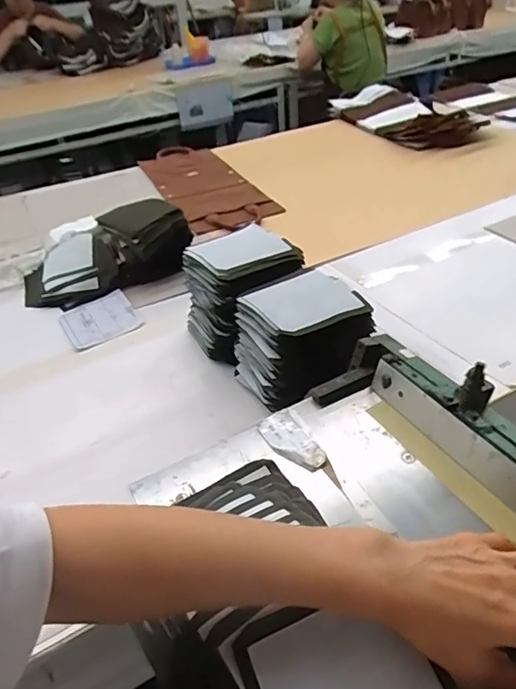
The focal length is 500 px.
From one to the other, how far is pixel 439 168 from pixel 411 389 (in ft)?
3.546

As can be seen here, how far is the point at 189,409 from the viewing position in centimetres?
76.3

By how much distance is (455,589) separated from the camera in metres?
0.306

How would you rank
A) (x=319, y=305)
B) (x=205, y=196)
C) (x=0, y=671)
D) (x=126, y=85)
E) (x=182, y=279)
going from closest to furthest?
(x=0, y=671) → (x=319, y=305) → (x=182, y=279) → (x=205, y=196) → (x=126, y=85)

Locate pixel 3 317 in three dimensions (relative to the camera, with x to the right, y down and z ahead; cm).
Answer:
(-45.8, -4.8, 90.0)

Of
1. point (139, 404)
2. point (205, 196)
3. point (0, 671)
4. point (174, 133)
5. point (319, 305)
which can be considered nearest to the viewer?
point (0, 671)

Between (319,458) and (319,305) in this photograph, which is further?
(319,305)

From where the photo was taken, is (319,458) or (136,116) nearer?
(319,458)

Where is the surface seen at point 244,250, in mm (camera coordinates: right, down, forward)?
(-21, -145, 775)

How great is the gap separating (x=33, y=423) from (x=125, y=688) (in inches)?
14.88

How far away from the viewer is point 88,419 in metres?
0.750

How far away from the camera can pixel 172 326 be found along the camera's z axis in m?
0.876

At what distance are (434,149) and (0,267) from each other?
45.62 inches

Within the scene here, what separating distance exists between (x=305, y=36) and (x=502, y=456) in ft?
7.576

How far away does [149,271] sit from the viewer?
95.0 centimetres

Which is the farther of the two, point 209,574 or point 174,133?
point 174,133

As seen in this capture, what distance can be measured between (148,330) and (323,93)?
1829mm

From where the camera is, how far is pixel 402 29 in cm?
241.1

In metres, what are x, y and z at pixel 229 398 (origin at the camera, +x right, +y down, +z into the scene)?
(-0.044, 0.083, 0.763)

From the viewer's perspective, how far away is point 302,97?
7.662 feet

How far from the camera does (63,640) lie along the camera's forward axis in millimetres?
485

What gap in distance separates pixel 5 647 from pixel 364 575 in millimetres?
202

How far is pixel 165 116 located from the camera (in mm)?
2142
